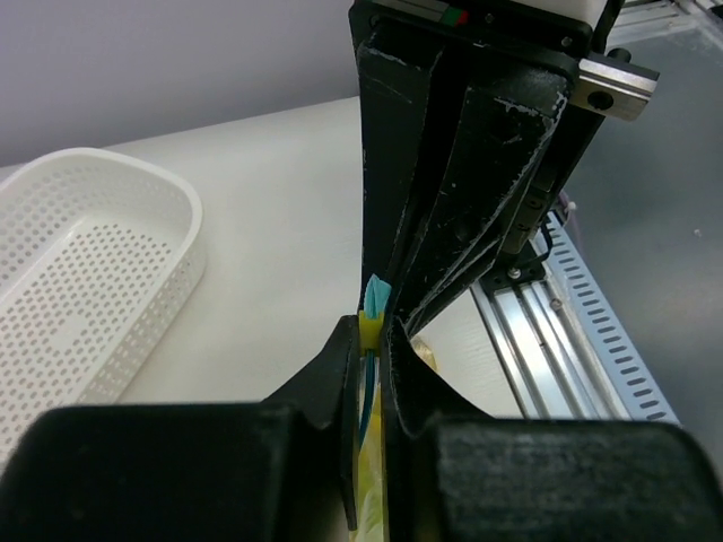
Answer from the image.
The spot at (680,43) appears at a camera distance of 0.685 m.
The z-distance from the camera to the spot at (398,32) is 0.110 m.
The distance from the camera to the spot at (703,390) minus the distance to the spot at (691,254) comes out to -0.076 m.
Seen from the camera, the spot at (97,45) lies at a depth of 0.540 m.
